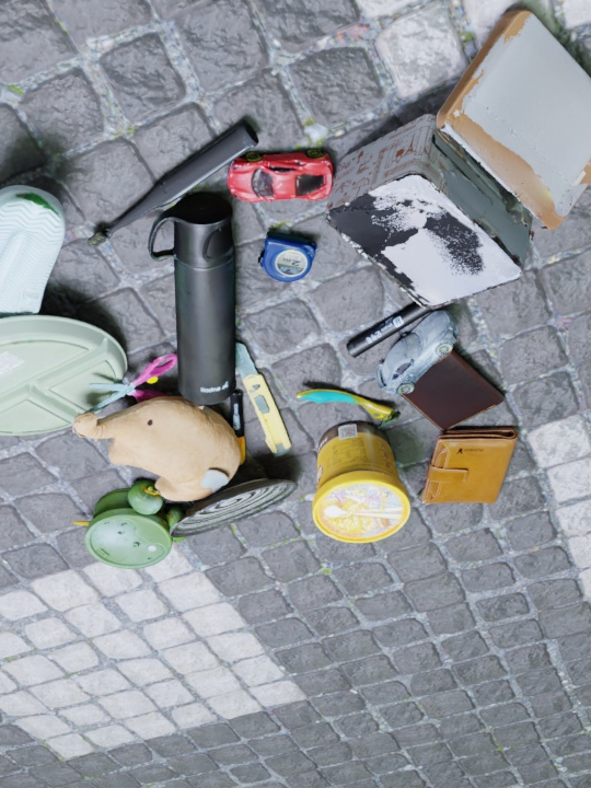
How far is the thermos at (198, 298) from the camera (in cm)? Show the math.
Opposite edges: (190, 193), (204, 406)
Real size across the line of sight: about 23.1 cm
Apparent size = sqrt((204 - 190)^2 + (406 - 193)^2) = 213 px
Focal length: about 1000 px
Depth = focal length * real size / apparent size = 1000 * 23.1 / 213 = 108.5 cm
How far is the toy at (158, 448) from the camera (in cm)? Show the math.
Opposite edges: (85, 413), (209, 495)
Real size across the line of sight: about 18.0 cm
Apparent size = sqrt((209 - 85)^2 + (495 - 413)^2) = 149 px
Depth = focal length * real size / apparent size = 1000 * 18.0 / 149 = 120.8 cm
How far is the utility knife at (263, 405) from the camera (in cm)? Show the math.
Opposite edges: (236, 344), (288, 452)
Real size across the line of sight: about 14.7 cm
Apparent size = sqrt((288 - 236)^2 + (452 - 344)^2) = 120 px
Depth = focal length * real size / apparent size = 1000 * 14.7 / 120 = 122.5 cm
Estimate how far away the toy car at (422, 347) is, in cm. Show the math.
Opposite edges: (451, 316), (381, 389)
Real size across the line of sight: about 11.6 cm
Apparent size = sqrt((451 - 381)^2 + (389 - 316)^2) = 101 px
Depth = focal length * real size / apparent size = 1000 * 11.6 / 101 = 114.9 cm
